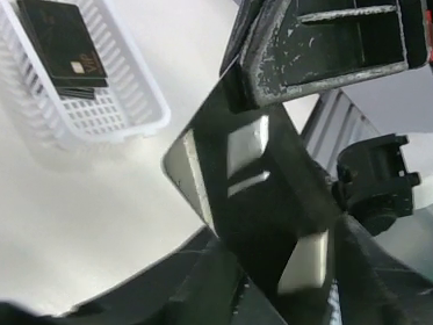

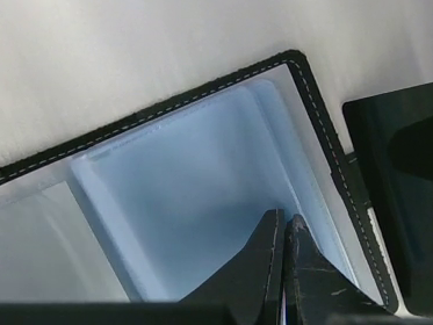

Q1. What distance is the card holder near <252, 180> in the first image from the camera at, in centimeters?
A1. 13 centimetres

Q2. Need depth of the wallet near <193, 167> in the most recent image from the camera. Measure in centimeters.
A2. 15 centimetres

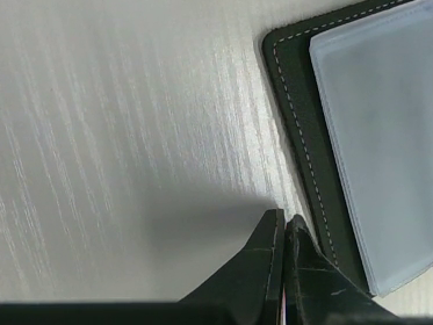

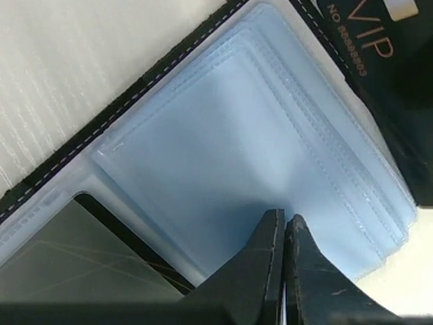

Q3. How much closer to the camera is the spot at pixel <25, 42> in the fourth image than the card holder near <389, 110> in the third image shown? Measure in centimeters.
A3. 2 centimetres

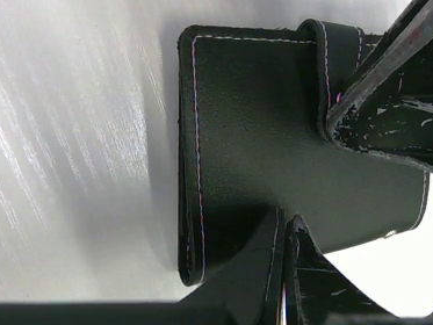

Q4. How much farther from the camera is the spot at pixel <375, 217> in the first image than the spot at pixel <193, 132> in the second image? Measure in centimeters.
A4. 28 centimetres

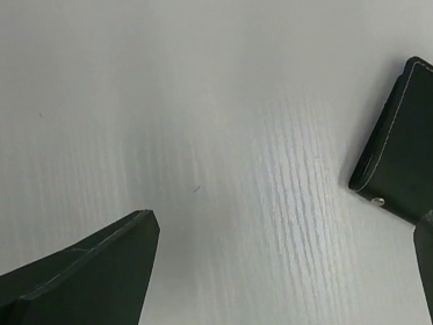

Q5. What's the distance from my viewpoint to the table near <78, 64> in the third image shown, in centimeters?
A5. 12 centimetres

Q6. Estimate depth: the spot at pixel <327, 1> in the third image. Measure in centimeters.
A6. 14 centimetres

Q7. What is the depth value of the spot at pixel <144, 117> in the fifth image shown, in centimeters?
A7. 14 centimetres

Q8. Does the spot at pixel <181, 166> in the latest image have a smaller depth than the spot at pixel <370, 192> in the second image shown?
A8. nope

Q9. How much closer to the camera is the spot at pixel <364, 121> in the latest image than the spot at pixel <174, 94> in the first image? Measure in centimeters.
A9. 28 centimetres

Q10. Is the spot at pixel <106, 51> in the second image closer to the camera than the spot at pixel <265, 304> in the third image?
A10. nope

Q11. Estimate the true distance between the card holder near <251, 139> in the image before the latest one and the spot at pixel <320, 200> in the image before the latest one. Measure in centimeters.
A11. 4 centimetres

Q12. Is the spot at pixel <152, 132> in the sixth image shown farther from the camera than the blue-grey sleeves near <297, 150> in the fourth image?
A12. yep

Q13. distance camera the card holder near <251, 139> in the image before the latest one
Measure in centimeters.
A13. 14 centimetres

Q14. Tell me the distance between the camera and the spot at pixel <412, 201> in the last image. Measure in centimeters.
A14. 22 centimetres

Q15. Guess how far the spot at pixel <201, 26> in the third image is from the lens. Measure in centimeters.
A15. 13 centimetres

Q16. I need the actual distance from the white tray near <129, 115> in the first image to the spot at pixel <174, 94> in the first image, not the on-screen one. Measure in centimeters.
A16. 7 centimetres

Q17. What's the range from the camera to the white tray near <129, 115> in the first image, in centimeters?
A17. 45 centimetres

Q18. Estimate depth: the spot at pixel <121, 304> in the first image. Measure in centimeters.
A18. 8 centimetres

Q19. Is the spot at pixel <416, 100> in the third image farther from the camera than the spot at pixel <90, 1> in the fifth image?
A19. yep

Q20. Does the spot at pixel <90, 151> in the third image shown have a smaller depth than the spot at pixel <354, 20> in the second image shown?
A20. yep

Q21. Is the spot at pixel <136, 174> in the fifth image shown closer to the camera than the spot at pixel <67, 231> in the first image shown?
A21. yep

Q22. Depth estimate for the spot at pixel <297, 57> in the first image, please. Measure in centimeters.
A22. 14 centimetres

